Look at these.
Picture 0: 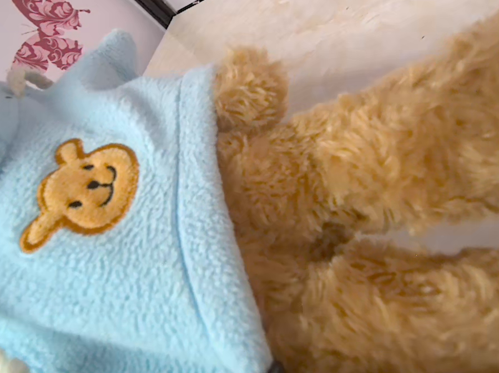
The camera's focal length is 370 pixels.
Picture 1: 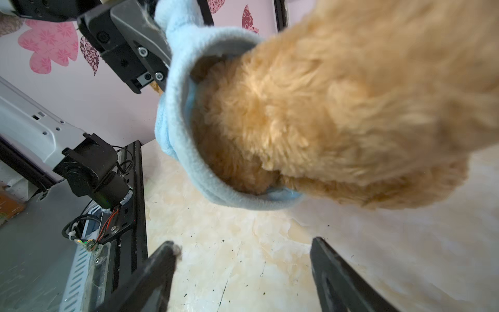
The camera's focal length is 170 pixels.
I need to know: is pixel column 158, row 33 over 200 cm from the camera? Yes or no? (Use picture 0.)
no

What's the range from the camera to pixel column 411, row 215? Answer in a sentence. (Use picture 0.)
Along the camera's viewing axis, pixel column 411, row 215 is 9.9 cm out.

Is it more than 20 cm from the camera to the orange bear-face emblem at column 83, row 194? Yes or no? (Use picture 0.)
no

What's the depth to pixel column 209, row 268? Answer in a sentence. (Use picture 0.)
Pixel column 209, row 268 is at a depth of 9.4 cm.

